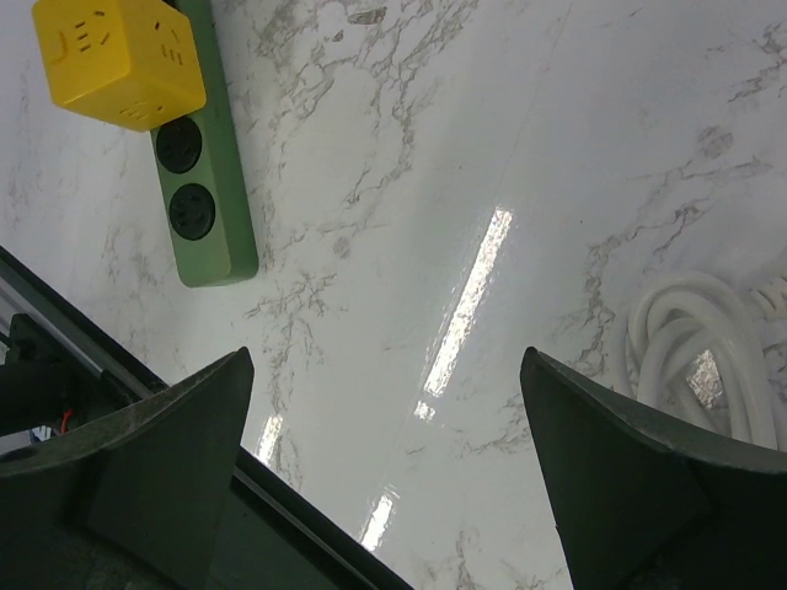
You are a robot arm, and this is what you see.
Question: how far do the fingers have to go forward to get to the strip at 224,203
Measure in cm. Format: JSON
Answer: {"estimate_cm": 16.6}

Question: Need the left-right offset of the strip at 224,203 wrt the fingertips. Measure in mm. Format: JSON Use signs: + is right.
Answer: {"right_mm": -105}

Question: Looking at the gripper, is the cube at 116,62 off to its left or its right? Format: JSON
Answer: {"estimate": "left"}

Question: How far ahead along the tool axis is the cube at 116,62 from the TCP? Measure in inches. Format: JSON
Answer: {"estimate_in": 7.3}

